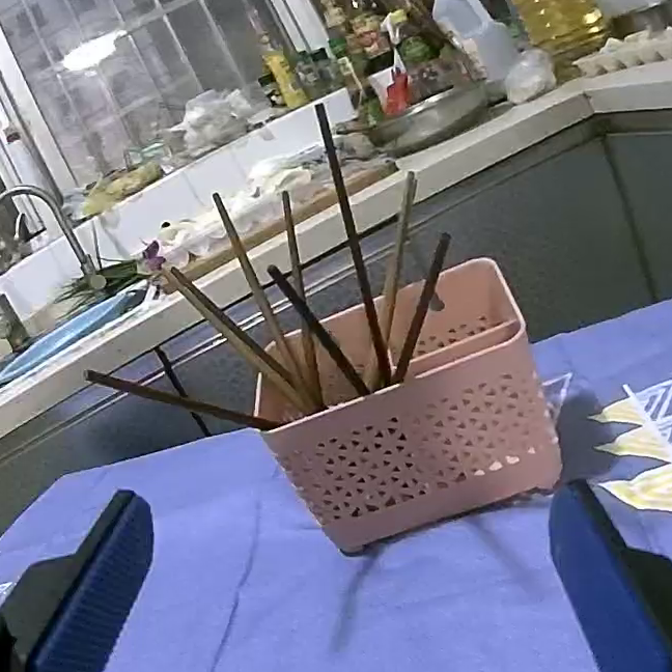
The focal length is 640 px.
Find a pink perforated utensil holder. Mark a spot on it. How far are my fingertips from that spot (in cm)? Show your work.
Where the fingertips would meet: at (356, 510), depth ≈ 12.9 cm
Pink perforated utensil holder: at (440, 445), depth ≈ 35.6 cm
Forward = object depth - fingertip depth = 35.6 - 12.9 = 22.7 cm
Right of the fingertips ≈ 4.9 cm
Down from the fingertips ≈ 2.6 cm
Total distance = √(forward² + right² + down²) = √(22.7² + 4.9² + 2.6²) = 23.4 cm
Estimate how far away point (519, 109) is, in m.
0.988
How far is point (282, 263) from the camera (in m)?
0.846
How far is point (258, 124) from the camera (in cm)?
133.1
